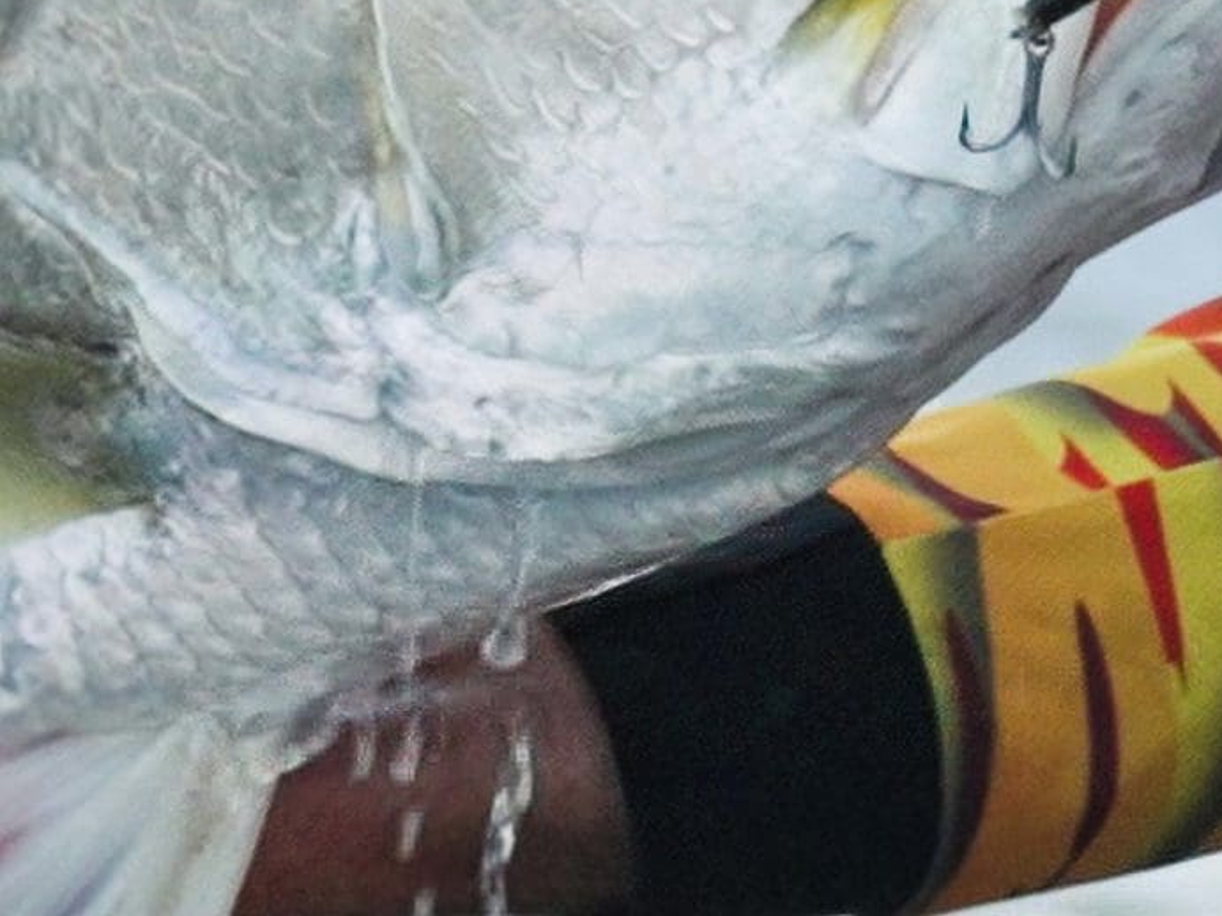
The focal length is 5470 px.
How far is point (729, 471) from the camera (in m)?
0.93
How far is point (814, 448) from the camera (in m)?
0.93
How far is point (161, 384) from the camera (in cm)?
93.2
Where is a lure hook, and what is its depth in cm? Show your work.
Location: (1028, 106)
Edge pixels: (1031, 22), (1044, 170)
Size in pixels = sqrt((1044 - 1031)^2 + (170 - 22)^2) = 149 px
Actual size: about 2.4 cm
Distance from the camera = focal length * actual size / size in pixels = 5470 * 2.4 / 149 = 88.1 cm
